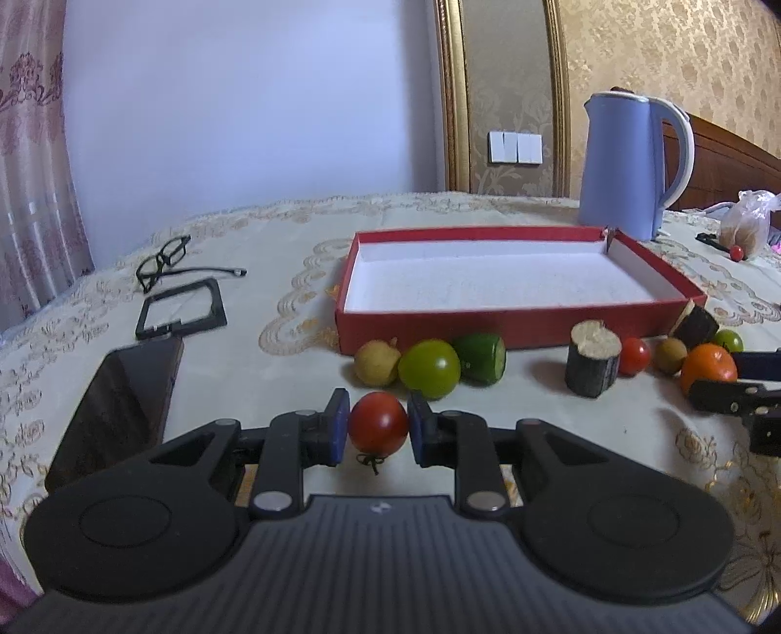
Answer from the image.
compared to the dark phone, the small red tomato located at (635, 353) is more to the right in this shot.
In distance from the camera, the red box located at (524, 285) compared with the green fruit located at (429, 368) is farther.
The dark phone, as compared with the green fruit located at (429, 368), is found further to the left in the image.
